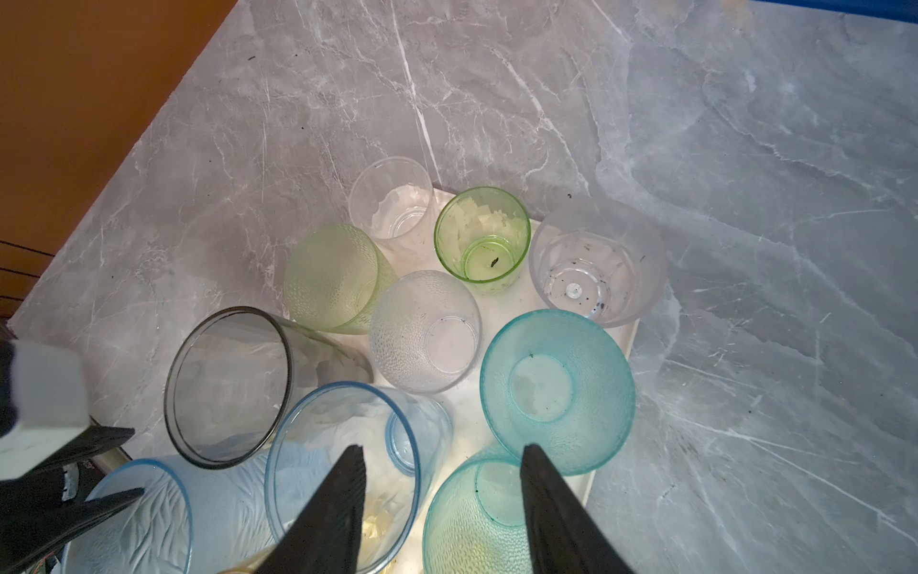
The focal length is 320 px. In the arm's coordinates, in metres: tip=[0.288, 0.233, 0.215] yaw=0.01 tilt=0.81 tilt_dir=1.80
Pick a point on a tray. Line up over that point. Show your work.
Tray: pixel (505, 305)
Going straight down, the gripper lands at: (495, 413)
Error right in the picture ≈ 0.014 m
Error up in the picture ≈ 0.089 m
Picture right, in the arm's axes = (cos(yaw), sin(yaw)) = (cos(0.01), sin(0.01)) = (1.000, 0.010)
Picture up, in the arm's axes = (-sin(yaw), cos(yaw)) = (-0.010, 1.000)
Move = error right · picture right + error up · picture up = 0.014 · (1.000, 0.010) + 0.089 · (-0.010, 1.000) = (0.013, 0.089) m
New position = tip + move = (0.288, 0.233) + (0.013, 0.089) = (0.301, 0.322) m
Distance to move = √(0.013² + 0.089²) = 0.090 m
Lined up to begin with (within 0.02 m)? 0.090 ≥ 0.02, so no
